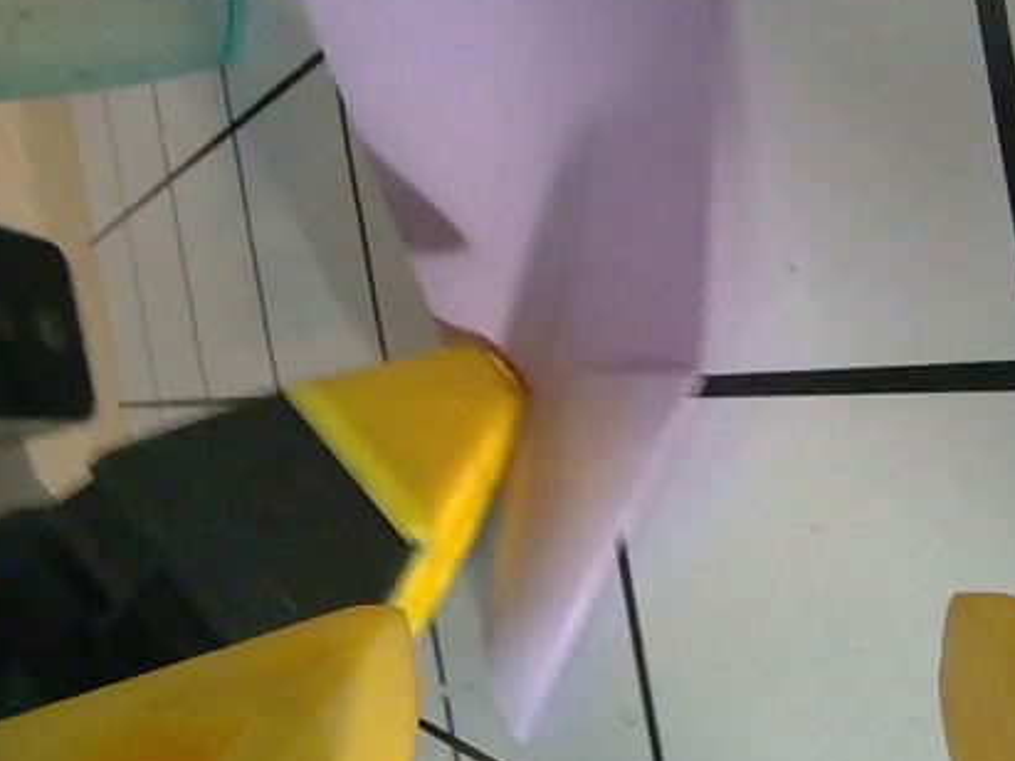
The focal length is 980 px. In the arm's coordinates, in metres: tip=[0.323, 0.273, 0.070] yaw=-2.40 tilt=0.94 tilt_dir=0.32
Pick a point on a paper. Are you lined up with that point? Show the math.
Paper: at (554, 134)
Where the gripper would land if it went straight down: (1008, 512)
Gap right in the image: about -0.099 m
Gap up in the image: about 0.053 m
Image right, in the arm's axes = (cos(yaw), sin(yaw)) = (cos(-2.40), sin(-2.40)) = (-0.737, -0.675)
Image up, in the arm's axes = (-sin(yaw), cos(yaw)) = (0.675, -0.737)
Move = gap right * image right + gap up * image up = -0.099 * (-0.737, -0.675) + 0.053 * (0.675, -0.737) = (0.109, 0.028) m
New position = tip + move = (0.323, 0.273) + (0.109, 0.028) = (0.432, 0.301) m
Length of the move = sqrt(0.109^2 + 0.028^2) = 0.113 m
Lined up (within 0.02 m)? 0.113 >= 0.02, so no
